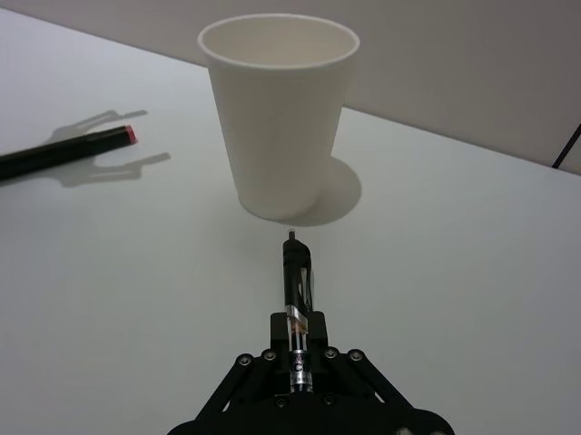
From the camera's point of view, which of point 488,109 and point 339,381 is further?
point 488,109

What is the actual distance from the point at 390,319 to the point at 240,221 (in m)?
0.128

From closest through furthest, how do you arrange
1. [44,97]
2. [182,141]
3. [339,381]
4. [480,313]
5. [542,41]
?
[339,381]
[480,313]
[542,41]
[182,141]
[44,97]

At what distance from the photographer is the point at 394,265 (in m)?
0.244

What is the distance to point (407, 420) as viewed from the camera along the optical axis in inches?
3.95

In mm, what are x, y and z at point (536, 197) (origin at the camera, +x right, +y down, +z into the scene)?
(203, -17, 290)

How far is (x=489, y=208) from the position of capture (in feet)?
0.919

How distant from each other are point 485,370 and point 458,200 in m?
0.137

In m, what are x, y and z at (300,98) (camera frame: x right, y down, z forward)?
(0.006, -0.063, 0.187)

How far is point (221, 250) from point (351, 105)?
0.742 ft

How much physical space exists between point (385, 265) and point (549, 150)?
199 mm

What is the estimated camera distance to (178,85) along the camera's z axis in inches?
16.36

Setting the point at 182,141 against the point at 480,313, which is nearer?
the point at 480,313

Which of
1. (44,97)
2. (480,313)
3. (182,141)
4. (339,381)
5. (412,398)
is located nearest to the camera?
(339,381)

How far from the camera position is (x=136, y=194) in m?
0.290

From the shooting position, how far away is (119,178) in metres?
0.300

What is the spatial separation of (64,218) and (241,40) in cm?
18.2

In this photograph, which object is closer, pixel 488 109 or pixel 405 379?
pixel 405 379

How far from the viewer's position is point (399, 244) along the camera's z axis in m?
0.255

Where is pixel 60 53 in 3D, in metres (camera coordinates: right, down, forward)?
(-0.300, -0.216, 0.465)

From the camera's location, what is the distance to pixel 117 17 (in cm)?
47.8

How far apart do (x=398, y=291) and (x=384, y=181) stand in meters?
0.107

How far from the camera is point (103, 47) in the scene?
19.01 inches
